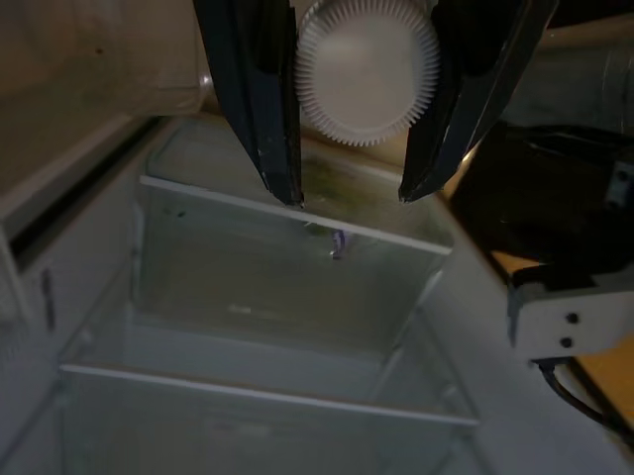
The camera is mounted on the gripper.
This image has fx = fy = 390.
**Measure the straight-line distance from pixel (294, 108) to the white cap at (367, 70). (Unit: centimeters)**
Around 1.7 centimeters.

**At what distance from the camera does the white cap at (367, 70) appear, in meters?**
Its depth is about 0.077 meters.

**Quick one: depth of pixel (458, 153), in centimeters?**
The camera is 8.3 centimeters from pixel (458, 153).

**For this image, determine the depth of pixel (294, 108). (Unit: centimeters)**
It's 8.3 centimeters away.

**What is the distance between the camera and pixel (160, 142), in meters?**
Its depth is about 0.500 meters.

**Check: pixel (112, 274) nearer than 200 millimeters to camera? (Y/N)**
N

